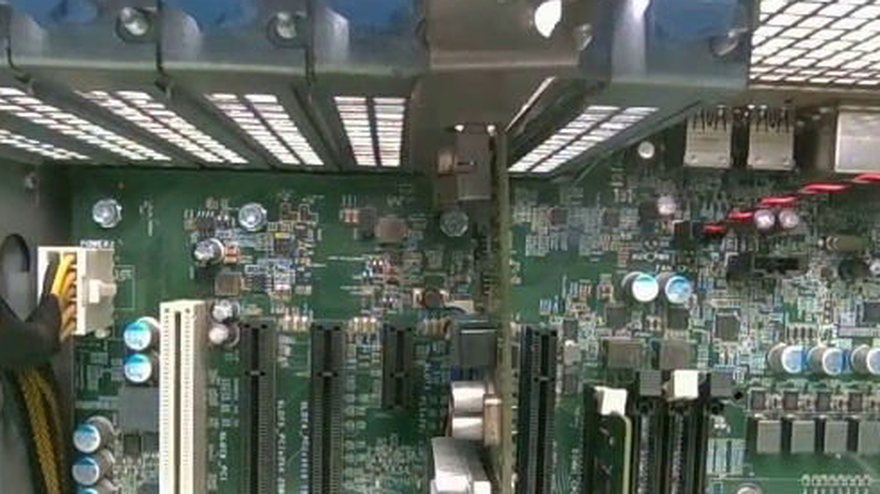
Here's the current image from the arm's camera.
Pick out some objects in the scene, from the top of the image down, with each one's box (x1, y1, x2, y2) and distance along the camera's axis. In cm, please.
- white power connector: [38, 245, 116, 336]; 18.8 cm
- blue silver capacitor: [656, 272, 694, 306]; 20.6 cm
- blue silver capacitor: [123, 317, 159, 353]; 19.8 cm
- black PCIe slot: [381, 324, 415, 410]; 20.4 cm
- blue silver capacitor: [767, 344, 805, 376]; 20.8 cm
- blue silver capacitor: [123, 353, 159, 385]; 19.9 cm
- blue silver capacitor: [73, 415, 114, 455]; 20.0 cm
- blue silver capacitor: [72, 449, 114, 487]; 20.0 cm

